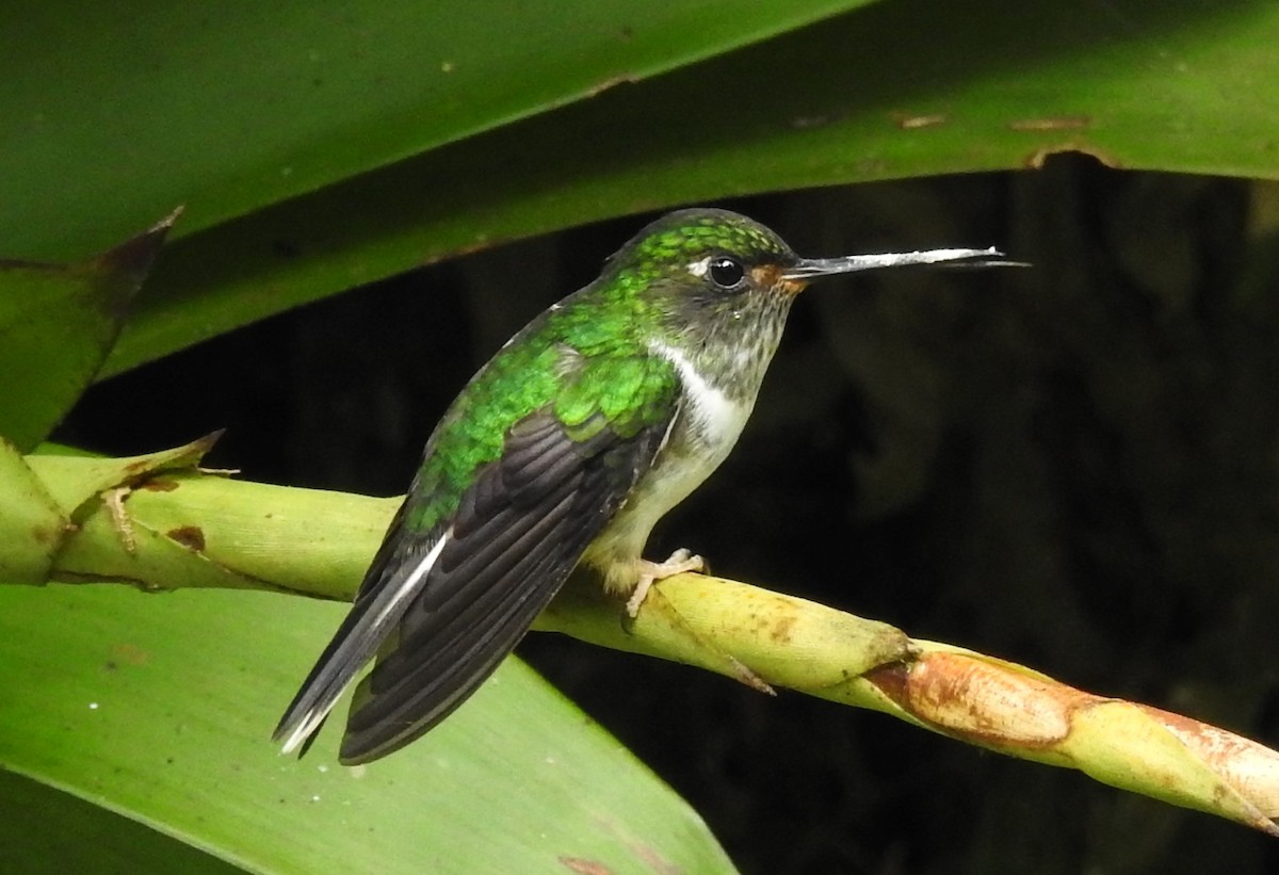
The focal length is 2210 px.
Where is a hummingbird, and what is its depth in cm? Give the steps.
Location: (565, 465)
Edge pixels: (289, 751), (780, 240)
Apparent size = √((780 - 289)² + (751 - 240)²) = 709 px
Actual size ≈ 7.4 cm
Depth = focal length · actual size / apparent size = 2210 · 7.4 / 709 = 23.1 cm
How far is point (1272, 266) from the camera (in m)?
0.309
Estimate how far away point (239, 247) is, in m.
0.253
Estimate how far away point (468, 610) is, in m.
0.212
